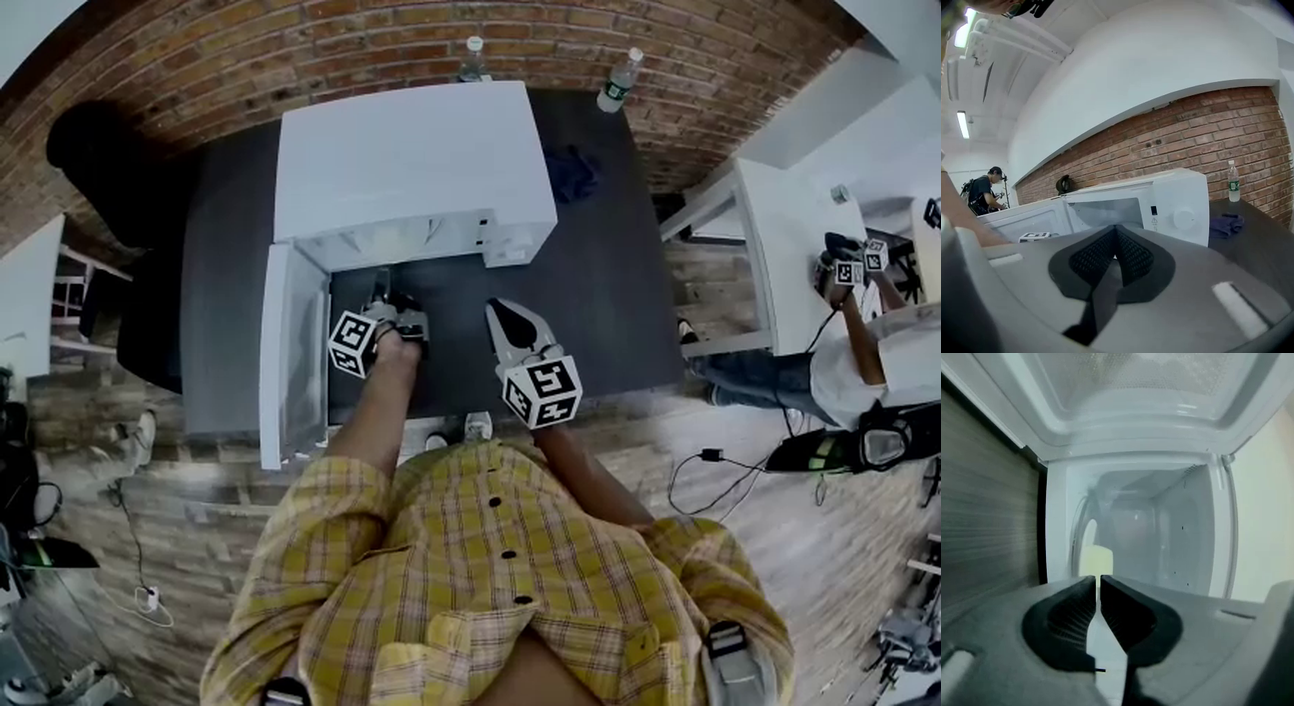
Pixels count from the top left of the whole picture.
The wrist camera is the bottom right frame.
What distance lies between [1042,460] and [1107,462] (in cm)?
7.9

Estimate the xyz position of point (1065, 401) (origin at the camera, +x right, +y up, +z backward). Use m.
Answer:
(-0.036, 0.096, -0.062)

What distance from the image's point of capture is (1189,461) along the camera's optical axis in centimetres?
13.6

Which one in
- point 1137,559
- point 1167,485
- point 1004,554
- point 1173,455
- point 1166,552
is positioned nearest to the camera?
point 1004,554

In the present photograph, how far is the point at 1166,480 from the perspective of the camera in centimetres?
24.2

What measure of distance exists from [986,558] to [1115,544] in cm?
36.3

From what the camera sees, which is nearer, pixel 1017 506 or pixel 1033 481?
pixel 1017 506

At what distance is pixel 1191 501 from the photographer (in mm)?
196

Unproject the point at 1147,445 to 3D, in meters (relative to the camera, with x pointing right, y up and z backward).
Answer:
(0.033, 0.085, -0.114)

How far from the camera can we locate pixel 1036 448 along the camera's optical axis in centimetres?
9.9

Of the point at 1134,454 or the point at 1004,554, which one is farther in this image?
the point at 1134,454

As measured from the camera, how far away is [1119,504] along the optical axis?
1.336ft

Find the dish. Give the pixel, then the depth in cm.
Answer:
(1080, 533), 16.6 cm

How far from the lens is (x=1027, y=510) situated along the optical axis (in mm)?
127

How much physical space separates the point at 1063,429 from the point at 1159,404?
0.08 metres

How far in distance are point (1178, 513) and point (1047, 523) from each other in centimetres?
25.4

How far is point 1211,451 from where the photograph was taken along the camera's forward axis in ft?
0.38

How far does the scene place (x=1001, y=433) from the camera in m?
0.07
